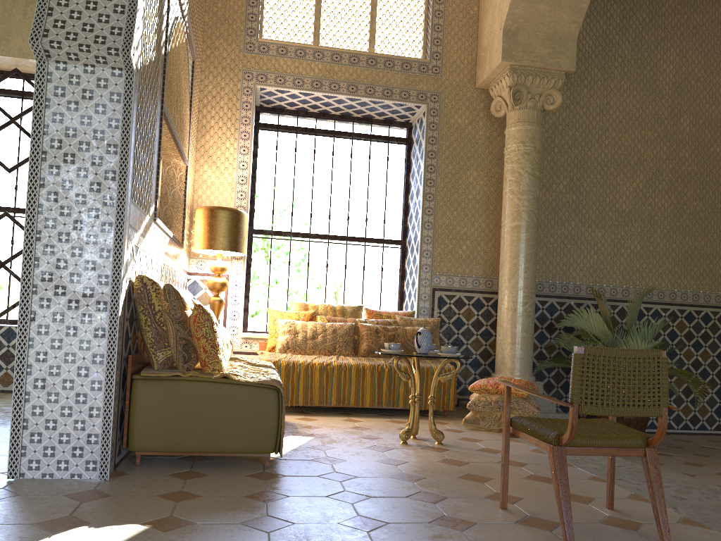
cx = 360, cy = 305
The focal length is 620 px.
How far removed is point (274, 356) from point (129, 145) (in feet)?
14.8

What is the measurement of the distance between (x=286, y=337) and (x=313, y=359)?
61 centimetres

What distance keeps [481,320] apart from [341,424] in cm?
364

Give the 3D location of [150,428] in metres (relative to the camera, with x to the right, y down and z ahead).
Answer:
(-1.71, 1.00, 5.07)

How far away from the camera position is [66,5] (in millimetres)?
4623

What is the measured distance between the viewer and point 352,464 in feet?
18.5

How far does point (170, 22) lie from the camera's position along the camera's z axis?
654cm

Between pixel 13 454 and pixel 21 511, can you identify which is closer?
pixel 21 511

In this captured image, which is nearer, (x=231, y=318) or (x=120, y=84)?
(x=120, y=84)

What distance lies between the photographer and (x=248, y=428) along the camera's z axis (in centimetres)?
520

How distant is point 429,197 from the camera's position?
1032 centimetres

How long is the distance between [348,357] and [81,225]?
16.5 feet

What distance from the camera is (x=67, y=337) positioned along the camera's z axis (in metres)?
4.63

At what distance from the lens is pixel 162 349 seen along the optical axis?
5339 millimetres

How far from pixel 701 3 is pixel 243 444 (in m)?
11.5

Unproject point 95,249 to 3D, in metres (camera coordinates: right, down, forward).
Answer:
(-1.99, -0.42, 4.68)

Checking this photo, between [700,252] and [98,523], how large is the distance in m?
10.9

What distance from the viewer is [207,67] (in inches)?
384

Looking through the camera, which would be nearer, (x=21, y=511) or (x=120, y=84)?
(x=21, y=511)

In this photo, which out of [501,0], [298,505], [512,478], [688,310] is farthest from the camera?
[688,310]

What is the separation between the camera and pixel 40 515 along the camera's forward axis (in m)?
3.81

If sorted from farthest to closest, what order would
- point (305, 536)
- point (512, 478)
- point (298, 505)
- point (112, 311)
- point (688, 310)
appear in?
point (688, 310) > point (512, 478) > point (112, 311) > point (298, 505) > point (305, 536)

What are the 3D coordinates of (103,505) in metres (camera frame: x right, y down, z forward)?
(-1.67, 1.30, 4.07)
